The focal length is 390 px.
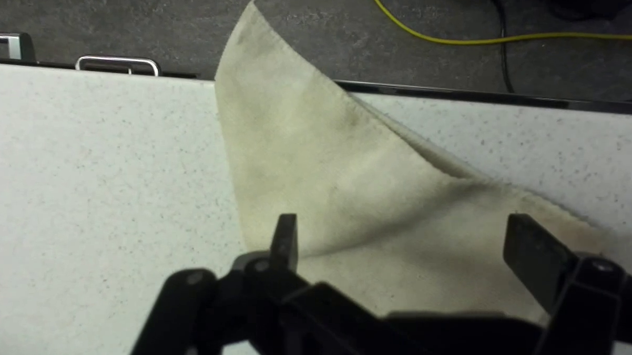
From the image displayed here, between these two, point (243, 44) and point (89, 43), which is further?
point (89, 43)

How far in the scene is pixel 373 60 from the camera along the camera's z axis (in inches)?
44.09

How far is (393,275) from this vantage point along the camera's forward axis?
232 mm

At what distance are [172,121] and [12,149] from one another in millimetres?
167

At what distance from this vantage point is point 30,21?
1.60 m

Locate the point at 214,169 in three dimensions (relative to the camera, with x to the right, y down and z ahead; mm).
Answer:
(-69, -6, 266)

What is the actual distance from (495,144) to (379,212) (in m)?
0.07

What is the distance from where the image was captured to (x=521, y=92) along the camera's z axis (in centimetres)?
99.5

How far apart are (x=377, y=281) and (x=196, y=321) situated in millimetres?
160

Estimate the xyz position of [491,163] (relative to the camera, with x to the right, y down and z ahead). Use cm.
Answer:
(9.5, -0.8, 20.6)

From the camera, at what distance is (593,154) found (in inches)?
7.47

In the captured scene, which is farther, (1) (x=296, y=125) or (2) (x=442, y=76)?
(2) (x=442, y=76)

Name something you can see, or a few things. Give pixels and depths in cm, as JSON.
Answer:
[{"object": "bench", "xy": [119, 186], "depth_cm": 29.8}, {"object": "dark floor", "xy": [145, 18], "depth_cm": 139.5}]

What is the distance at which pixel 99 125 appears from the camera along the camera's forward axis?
0.29 meters

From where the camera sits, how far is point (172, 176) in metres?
0.28

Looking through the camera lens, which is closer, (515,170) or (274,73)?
(515,170)

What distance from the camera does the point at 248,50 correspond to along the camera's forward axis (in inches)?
9.76

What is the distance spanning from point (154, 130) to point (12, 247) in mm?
200
